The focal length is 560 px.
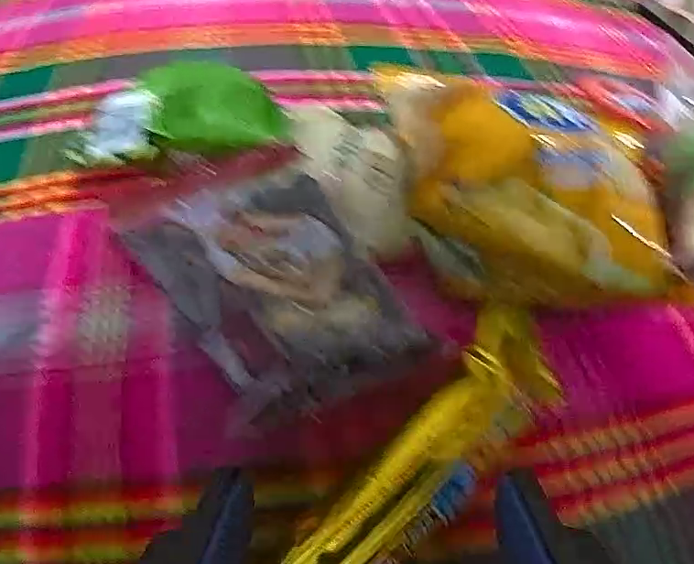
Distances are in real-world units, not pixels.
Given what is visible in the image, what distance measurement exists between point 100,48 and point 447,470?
294mm

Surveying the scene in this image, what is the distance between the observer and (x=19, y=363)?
146mm

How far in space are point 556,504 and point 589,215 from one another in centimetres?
8.6

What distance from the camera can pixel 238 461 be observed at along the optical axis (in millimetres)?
135

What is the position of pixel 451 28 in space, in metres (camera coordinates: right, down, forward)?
(0.068, -0.171, 0.348)

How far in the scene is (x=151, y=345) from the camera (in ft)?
0.51

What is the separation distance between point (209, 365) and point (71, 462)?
1.86 inches

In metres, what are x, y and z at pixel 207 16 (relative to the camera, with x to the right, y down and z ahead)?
(-0.089, -0.170, 0.323)

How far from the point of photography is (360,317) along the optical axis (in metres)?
0.14

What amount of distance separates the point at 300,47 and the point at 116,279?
18.8 cm

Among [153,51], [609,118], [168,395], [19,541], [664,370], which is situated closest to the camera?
[19,541]

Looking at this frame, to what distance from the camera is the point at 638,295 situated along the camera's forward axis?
15.7 cm

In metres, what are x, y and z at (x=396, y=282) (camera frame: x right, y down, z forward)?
(0.016, 0.000, 0.181)

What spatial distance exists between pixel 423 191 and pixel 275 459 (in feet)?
0.30

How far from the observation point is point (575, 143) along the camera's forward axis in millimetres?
163

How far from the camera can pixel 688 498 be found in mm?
138

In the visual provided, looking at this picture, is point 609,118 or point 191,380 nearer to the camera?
point 191,380

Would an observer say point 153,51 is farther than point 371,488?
Yes

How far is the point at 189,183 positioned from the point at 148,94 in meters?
0.05

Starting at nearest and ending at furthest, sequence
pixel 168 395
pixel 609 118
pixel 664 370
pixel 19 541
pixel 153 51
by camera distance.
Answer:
1. pixel 19 541
2. pixel 168 395
3. pixel 664 370
4. pixel 609 118
5. pixel 153 51

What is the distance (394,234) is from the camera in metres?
0.18

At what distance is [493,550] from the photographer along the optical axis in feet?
0.41

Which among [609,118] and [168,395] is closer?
[168,395]
